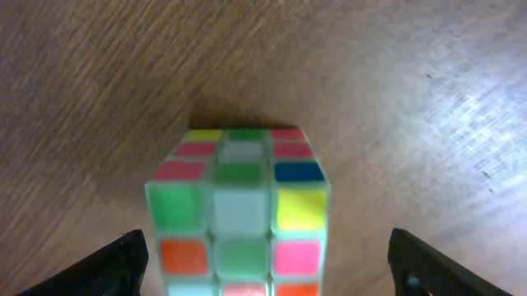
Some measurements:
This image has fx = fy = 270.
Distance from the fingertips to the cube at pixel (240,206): 2.3 cm.
